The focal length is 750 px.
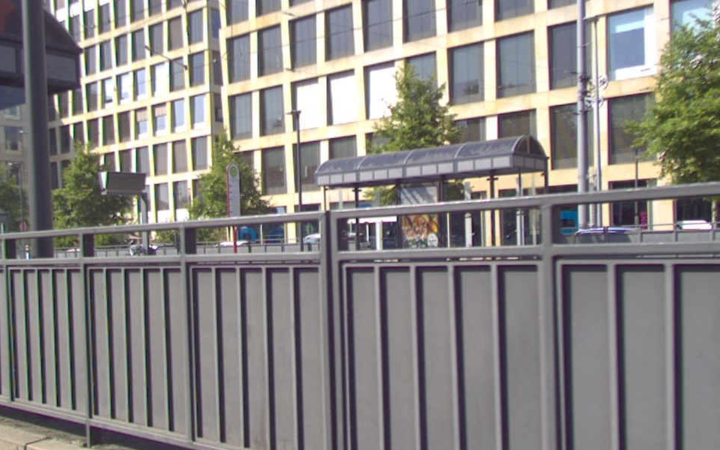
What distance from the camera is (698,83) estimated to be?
27.1 m

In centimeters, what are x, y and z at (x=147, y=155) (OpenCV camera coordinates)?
(-2058, -654, 7147)

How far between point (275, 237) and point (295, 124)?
20.0 meters

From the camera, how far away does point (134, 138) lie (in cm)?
7313

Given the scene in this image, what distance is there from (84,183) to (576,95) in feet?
99.3

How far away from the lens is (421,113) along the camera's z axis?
32570mm

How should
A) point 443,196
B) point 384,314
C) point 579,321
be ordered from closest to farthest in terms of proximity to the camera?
point 579,321
point 384,314
point 443,196

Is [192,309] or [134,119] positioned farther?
[134,119]

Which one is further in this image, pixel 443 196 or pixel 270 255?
pixel 443 196

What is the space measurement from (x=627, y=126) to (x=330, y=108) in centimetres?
2047

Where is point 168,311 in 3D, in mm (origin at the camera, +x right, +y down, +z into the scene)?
(-4722, 2062, 18102)

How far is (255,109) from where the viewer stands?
48206mm

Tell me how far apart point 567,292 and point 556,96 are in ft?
119

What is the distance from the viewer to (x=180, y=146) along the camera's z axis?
6900cm

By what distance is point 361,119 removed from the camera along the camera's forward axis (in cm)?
4333

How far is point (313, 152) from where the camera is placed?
150 feet

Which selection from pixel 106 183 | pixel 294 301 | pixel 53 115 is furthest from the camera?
pixel 106 183

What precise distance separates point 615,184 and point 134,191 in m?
21.5

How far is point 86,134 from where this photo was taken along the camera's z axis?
78.0 metres

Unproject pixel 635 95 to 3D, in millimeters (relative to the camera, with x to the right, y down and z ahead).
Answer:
(12088, -5565, 34402)

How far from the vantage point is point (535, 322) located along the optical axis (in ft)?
40.8

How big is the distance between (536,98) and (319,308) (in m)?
24.0
